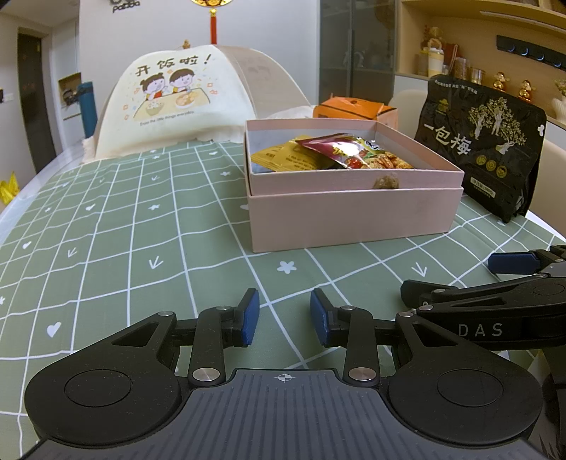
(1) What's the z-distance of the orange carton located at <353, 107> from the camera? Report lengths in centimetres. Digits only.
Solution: 43.8
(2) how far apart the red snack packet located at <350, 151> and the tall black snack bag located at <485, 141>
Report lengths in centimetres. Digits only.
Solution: 21.5
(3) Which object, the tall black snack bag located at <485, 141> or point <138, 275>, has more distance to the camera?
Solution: tall black snack bag located at <485, 141>
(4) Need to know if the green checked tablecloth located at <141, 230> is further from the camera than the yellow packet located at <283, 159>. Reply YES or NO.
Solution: NO
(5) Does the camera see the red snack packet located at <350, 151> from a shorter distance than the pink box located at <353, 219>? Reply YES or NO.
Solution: NO
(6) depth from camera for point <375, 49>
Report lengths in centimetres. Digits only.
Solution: 125.6
